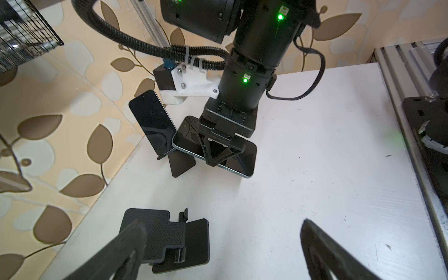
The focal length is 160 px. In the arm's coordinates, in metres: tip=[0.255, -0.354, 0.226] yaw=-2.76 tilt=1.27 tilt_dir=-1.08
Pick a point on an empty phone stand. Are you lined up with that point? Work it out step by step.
Empty phone stand: at (170, 237)
Spot straight below the gripper: (270, 275)
Offset right in the picture ≈ -0.137 m
Offset up in the picture ≈ 0.043 m
Picture right, in the arm's axes = (cos(yaw), sin(yaw)) = (cos(-2.76), sin(-2.76)) = (-0.928, -0.372)
Picture up, in the arm's axes = (-sin(yaw), cos(yaw)) = (0.372, -0.928)
Move = offset right × picture right + offset up × picture up = -0.137 × (-0.928, -0.372) + 0.043 × (0.372, -0.928) = (0.143, 0.011) m
Target = tip + move = (0.255, -0.354) + (0.143, 0.011) = (0.398, -0.343) m
Length of the move = √(0.143² + 0.011²) = 0.143 m
Lined up (within 0.02 m)? 0.143 ≥ 0.02, so no
